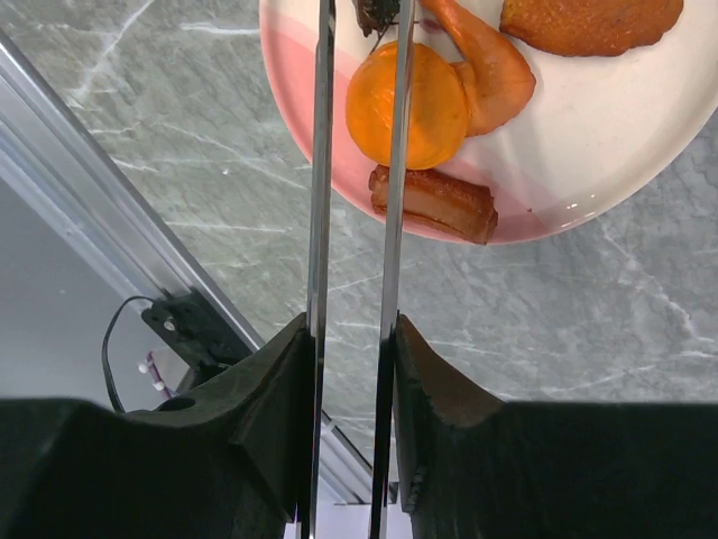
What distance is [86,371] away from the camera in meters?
0.484

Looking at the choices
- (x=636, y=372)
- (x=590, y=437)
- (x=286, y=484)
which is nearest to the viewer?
(x=590, y=437)

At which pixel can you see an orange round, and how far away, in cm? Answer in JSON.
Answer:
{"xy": [432, 108], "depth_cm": 19.3}

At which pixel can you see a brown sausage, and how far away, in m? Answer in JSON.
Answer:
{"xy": [435, 202], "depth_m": 0.244}

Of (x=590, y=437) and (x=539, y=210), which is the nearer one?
(x=590, y=437)

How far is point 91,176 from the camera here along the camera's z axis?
0.997 ft

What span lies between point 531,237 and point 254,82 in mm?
178

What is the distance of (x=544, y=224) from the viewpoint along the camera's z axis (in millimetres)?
250

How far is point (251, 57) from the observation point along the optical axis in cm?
23.2

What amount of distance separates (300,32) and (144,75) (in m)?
0.102

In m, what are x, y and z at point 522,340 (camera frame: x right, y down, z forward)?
(0.117, 0.056, 0.333)

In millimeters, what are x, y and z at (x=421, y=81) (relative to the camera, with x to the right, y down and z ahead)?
(23, -80, 190)

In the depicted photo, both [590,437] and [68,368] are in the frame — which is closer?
[590,437]

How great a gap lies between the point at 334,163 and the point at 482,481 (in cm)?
23.3

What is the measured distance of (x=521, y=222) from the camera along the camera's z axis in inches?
9.98

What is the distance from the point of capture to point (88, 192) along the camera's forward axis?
0.314m

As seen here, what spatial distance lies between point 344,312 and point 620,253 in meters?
0.196

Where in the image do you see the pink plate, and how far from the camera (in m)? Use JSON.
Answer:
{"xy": [606, 124], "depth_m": 0.213}

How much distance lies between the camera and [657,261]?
0.267 meters

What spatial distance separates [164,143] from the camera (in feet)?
0.908
